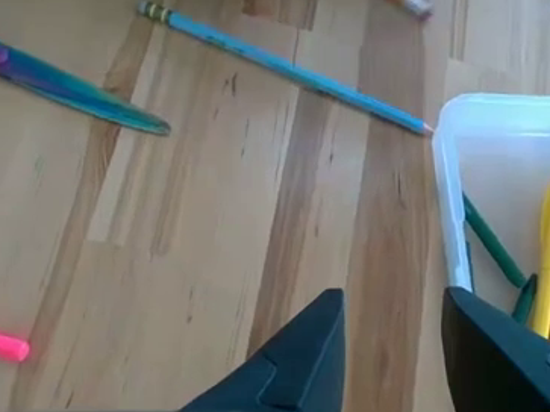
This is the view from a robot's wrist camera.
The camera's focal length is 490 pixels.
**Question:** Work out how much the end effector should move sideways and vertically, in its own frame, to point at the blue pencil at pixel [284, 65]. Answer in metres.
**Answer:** The gripper should go 0.047 m to the left and 0.041 m up.

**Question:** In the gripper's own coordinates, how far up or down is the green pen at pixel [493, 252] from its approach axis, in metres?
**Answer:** The gripper's vertical error to the green pen at pixel [493, 252], expressed in its own frame, is 0.058 m down.

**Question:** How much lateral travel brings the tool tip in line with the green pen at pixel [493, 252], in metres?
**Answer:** Something like 0.073 m to the right.

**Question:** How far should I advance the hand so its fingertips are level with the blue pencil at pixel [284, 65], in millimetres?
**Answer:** 206 mm or so.

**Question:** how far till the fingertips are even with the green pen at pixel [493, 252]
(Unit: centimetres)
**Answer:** Around 16.0 cm forward.

